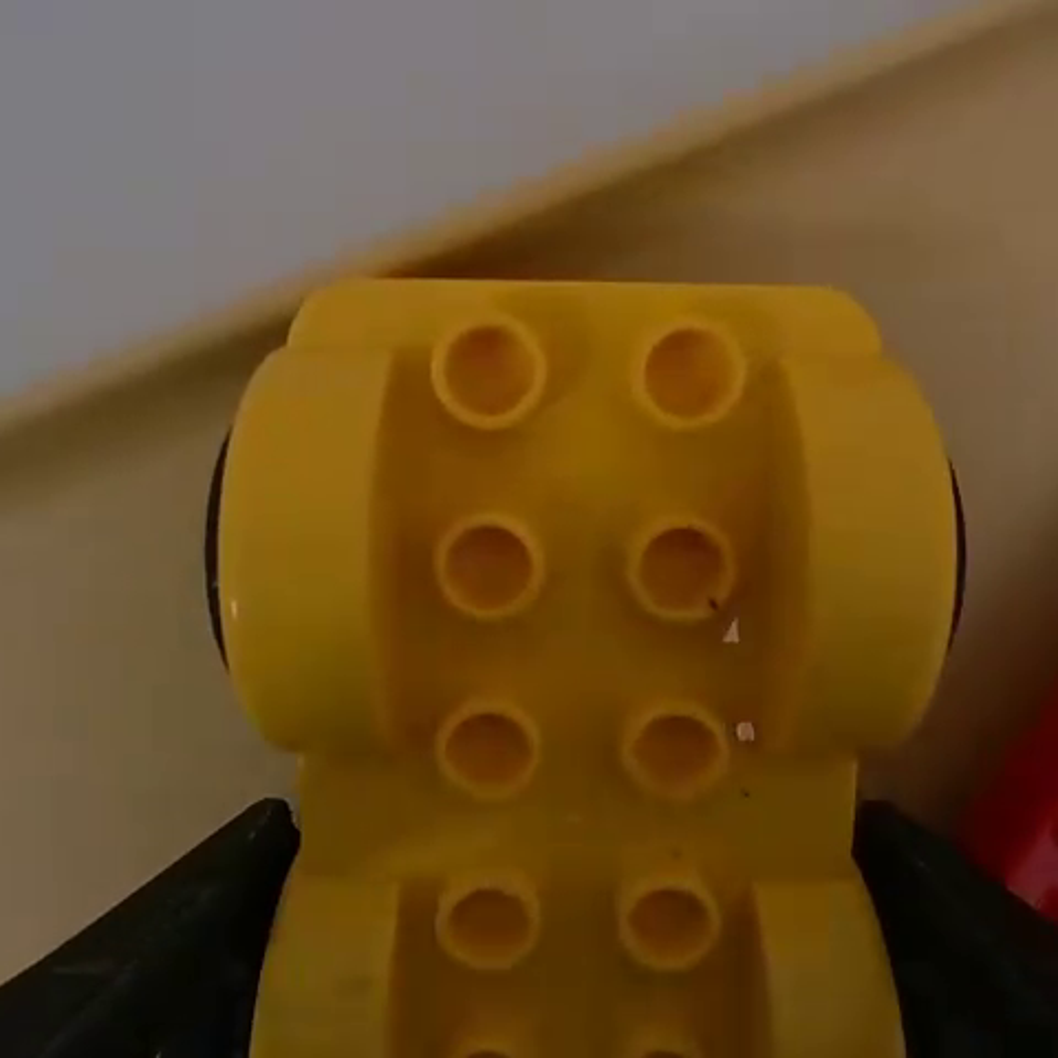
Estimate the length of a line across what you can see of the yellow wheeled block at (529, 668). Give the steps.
True size ≈ 5.7 cm
Endpoints: (228, 668), (940, 668)
Size in the image = 940 − 228 = 712 px
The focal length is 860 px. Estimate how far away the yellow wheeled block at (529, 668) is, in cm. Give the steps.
Distance = focal length × true size / size in the image = 860 × 5.7 / 712 = 6.9 cm
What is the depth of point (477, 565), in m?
0.073
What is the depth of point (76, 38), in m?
0.090
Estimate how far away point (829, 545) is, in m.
0.066
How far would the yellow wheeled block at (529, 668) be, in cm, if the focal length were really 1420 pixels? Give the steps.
Distance = focal length × true size / size in the image = 1420 × 5.7 / 712 = 11.4 cm
